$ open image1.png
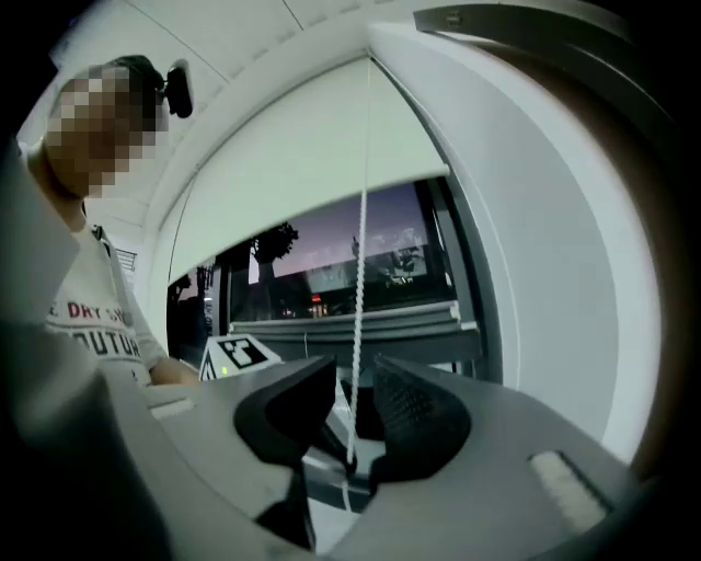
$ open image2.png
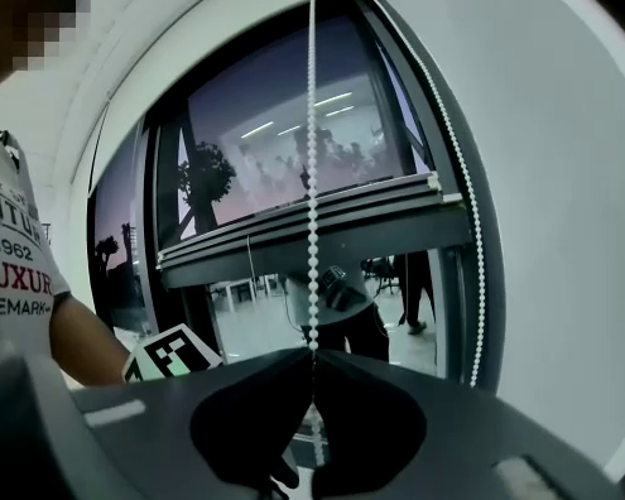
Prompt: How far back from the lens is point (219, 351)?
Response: 67.5 centimetres

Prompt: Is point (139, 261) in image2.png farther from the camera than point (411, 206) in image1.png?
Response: yes

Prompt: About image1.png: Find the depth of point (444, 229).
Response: 34.4 centimetres

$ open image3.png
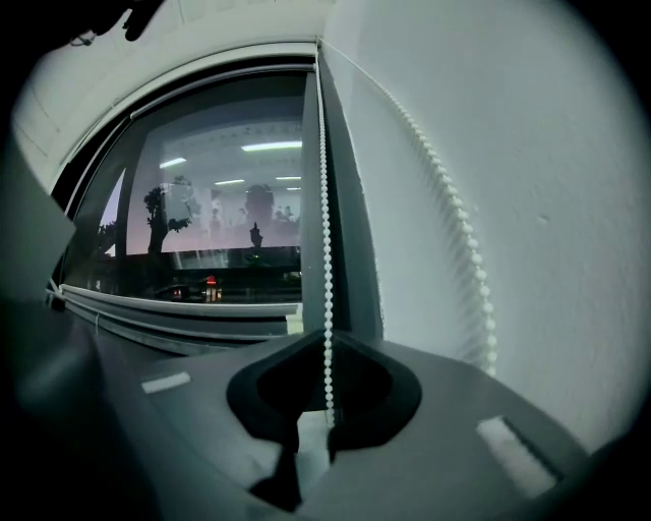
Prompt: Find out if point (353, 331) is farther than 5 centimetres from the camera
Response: yes

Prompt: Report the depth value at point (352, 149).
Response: 17.7 centimetres

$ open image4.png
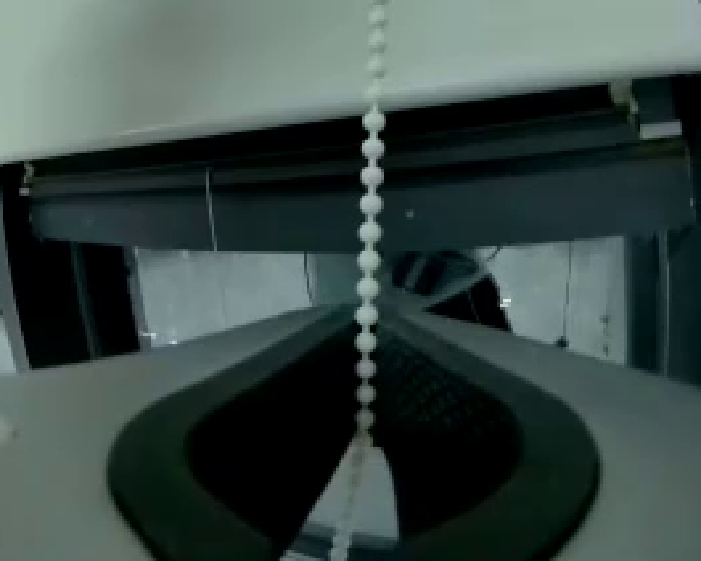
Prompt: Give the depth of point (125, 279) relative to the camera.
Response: 72.7 centimetres

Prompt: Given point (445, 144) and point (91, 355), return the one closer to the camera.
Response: point (445, 144)

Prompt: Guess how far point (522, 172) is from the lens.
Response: 28.8 centimetres

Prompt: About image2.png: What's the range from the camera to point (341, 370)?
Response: 7.6 centimetres

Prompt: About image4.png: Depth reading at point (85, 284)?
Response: 66.6 centimetres

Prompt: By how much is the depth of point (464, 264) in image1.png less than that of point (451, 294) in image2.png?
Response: 7.9 centimetres

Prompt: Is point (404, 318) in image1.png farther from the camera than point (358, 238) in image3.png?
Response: yes

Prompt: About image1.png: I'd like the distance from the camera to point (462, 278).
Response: 31.6 centimetres

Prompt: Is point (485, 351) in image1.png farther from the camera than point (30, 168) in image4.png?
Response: no

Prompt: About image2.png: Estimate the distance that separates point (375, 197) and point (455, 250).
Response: 22.0 centimetres

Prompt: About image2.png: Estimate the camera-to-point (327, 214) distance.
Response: 34.7 centimetres

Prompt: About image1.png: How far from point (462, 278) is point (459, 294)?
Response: 3.6 centimetres

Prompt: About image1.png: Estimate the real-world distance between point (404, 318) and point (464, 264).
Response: 17.9 centimetres

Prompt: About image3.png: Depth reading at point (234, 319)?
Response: 14.9 centimetres

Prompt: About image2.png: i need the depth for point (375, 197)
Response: 32.2 centimetres

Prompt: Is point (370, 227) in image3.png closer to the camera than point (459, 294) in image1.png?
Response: yes

